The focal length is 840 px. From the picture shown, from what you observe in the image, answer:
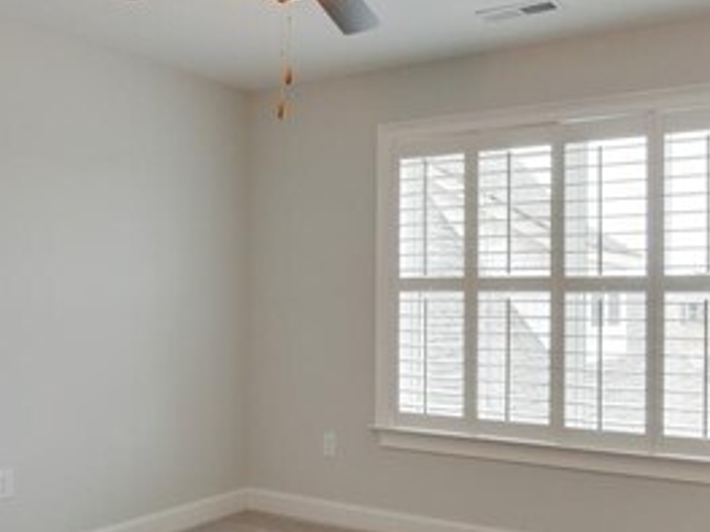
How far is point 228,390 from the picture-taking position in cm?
493

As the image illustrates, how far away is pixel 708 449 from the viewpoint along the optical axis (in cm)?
347

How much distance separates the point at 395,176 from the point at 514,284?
3.02ft

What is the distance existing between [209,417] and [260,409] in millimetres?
325

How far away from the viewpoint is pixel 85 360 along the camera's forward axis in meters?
4.15

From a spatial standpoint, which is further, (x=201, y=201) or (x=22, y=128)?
(x=201, y=201)

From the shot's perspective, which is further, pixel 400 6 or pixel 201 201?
pixel 201 201

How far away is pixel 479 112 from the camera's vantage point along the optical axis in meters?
4.20

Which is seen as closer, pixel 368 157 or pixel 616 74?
pixel 616 74

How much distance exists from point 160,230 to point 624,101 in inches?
96.3

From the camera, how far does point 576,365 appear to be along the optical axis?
12.6ft

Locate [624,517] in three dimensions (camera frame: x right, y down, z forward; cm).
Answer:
(123, 114, 367)

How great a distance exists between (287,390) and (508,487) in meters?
1.48

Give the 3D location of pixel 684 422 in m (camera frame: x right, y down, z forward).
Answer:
(1.43, 0.68, 3.51)

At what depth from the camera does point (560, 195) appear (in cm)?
393

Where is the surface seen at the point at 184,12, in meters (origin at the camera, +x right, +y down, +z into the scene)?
(-0.72, -1.08, 3.72)

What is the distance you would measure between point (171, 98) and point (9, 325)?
4.92 ft

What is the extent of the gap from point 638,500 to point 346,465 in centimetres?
164

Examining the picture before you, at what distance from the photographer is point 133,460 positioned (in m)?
4.37

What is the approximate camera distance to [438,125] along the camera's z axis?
14.2 ft

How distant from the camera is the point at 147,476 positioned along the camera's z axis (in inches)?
174
